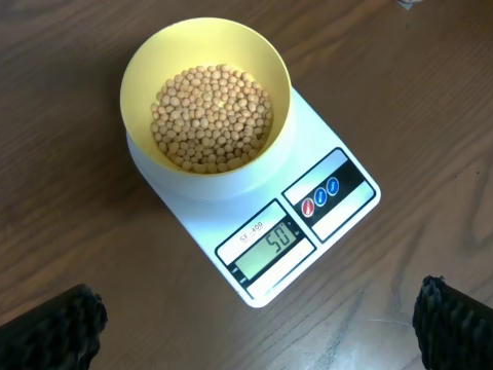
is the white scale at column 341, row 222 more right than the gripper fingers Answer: yes
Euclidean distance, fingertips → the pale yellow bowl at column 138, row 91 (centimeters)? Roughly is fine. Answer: ~20 centimeters
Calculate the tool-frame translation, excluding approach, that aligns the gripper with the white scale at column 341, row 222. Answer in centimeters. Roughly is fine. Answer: 7 centimeters to the right, 8 centimeters down
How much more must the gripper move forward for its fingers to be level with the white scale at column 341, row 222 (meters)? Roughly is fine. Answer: ~0.17 meters
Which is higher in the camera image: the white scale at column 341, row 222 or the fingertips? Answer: the white scale at column 341, row 222
